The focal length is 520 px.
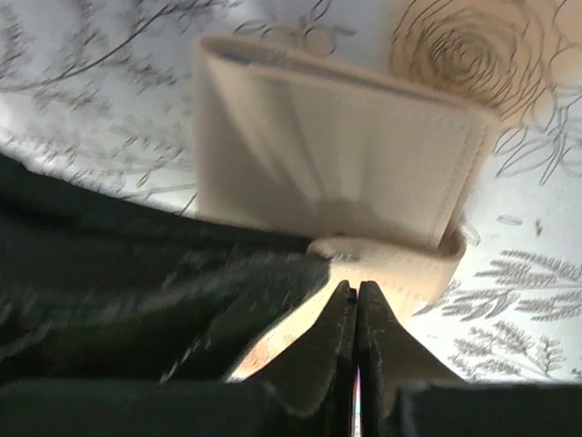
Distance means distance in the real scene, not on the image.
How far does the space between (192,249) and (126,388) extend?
0.277 ft

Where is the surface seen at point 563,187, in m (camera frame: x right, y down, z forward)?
(0.077, -0.009, 0.138)

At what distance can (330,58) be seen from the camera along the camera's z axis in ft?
0.438

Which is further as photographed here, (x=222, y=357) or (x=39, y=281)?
(x=222, y=357)

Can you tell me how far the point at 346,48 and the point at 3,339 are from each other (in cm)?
9.6

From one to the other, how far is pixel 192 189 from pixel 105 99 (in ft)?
0.124

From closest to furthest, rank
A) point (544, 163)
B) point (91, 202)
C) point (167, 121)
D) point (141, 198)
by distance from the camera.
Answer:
1. point (91, 202)
2. point (544, 163)
3. point (167, 121)
4. point (141, 198)

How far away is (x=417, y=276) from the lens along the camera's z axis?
0.498 feet

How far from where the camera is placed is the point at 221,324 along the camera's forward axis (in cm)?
13.4

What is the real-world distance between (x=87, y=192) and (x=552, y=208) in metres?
0.122

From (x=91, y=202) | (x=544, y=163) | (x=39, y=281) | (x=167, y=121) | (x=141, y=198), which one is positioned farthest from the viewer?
(x=141, y=198)

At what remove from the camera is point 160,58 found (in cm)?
14.9

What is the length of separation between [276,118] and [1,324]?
0.075m

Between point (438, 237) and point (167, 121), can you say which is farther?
point (167, 121)

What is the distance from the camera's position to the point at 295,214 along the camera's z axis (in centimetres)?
15.0

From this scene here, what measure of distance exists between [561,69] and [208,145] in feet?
0.304

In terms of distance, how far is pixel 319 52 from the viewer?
0.134 m

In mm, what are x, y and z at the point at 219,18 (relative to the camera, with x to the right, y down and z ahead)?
(-18, -51, 136)

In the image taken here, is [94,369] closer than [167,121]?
Yes

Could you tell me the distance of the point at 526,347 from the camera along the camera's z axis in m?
0.188

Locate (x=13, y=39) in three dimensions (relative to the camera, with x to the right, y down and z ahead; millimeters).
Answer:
(-78, -51, 159)

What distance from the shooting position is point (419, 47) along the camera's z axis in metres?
0.124

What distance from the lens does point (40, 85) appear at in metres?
0.168
